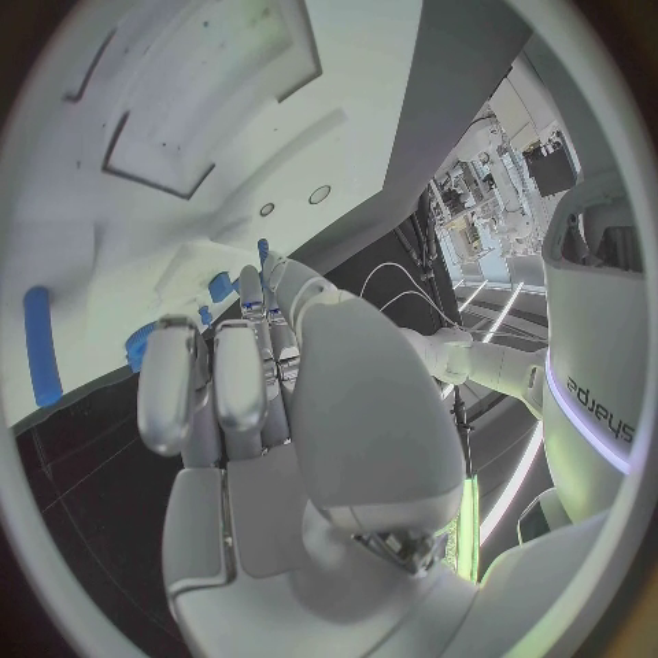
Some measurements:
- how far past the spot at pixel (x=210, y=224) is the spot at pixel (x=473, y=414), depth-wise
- 2605mm.
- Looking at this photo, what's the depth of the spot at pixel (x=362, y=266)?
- 635mm.
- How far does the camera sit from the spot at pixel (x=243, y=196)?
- Looks like 100mm.
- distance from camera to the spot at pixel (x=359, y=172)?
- 153mm, roughly.
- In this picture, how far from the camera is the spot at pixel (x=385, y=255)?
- Approximately 630mm.
